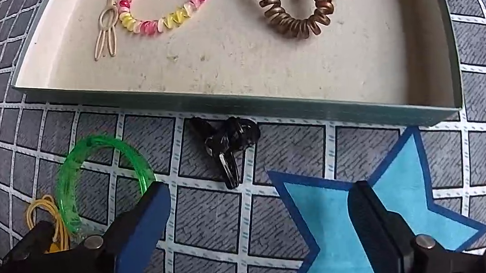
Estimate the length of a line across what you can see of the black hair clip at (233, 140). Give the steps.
Physical size ≈ 3.0 cm
Endpoints: (209, 155), (259, 126)
Size in the image = √((259 - 209)² + (155 - 126)²) = 58 px
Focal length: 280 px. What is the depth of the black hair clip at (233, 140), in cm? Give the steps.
Depth = focal length × physical size / size in the image = 280 × 3.0 / 58 = 14.5 cm
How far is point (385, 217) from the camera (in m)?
0.081
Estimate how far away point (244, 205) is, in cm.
14.1
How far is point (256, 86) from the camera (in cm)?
15.4
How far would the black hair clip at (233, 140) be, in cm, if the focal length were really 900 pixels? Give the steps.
Depth = focal length × physical size / size in the image = 900 × 3.0 / 58 = 46.6 cm
